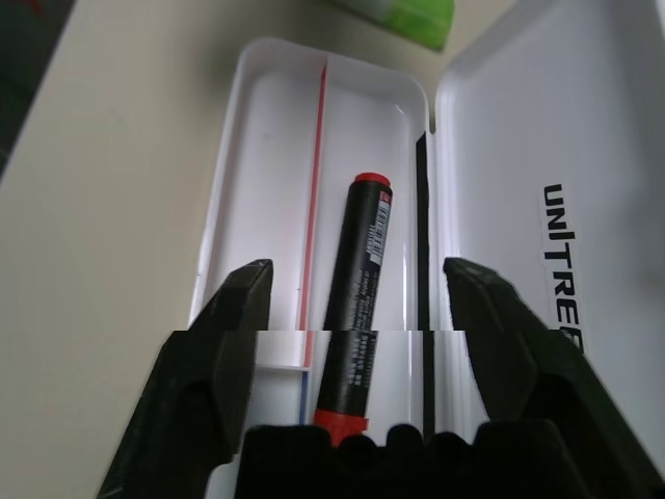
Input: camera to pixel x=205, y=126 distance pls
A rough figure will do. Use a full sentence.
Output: Pixel x=205, y=126 appears at a camera distance of 0.17 m.
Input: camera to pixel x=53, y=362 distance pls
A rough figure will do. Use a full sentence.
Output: Pixel x=53, y=362 appears at a camera distance of 0.13 m.
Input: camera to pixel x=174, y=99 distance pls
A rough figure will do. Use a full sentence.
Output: Pixel x=174, y=99 appears at a camera distance of 0.17 m.
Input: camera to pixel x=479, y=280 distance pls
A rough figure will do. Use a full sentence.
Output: Pixel x=479, y=280 appears at a camera distance of 0.10 m.
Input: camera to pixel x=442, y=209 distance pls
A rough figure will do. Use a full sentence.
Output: Pixel x=442, y=209 appears at a camera distance of 0.17 m.
